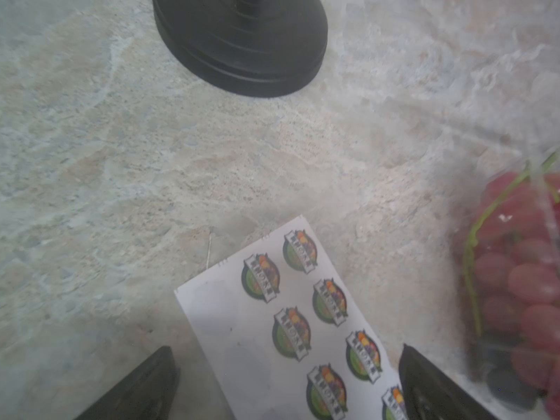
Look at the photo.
the sticker sheet at [296, 353] forward separation from the fingertips along the tool axis:
1 centimeter
Wrist image vertical direction from the tool axis for the sticker sheet at [296, 353]:
down
